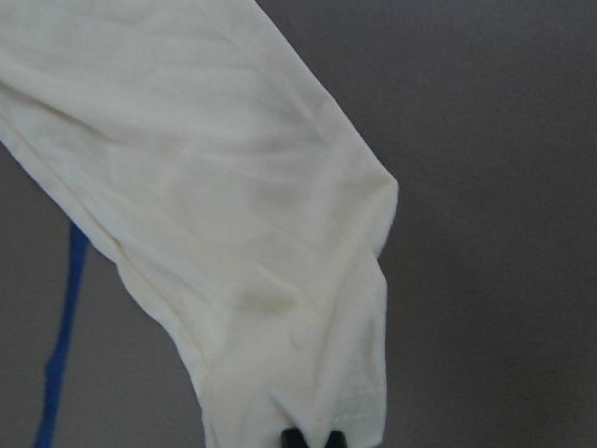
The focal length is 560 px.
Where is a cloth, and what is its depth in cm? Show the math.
Position in the image: (69, 1)
Endpoints: (63, 208), (286, 42)
Size in pixels = sqrt((286 - 63)^2 + (208 - 42)^2) = 278 px
Actual size ≈ 13.2 cm
Distance from the camera = focal length * actual size / size in pixels = 560 * 13.2 / 278 = 26.6 cm
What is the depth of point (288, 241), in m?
0.241
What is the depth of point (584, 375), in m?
0.222
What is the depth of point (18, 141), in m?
0.271
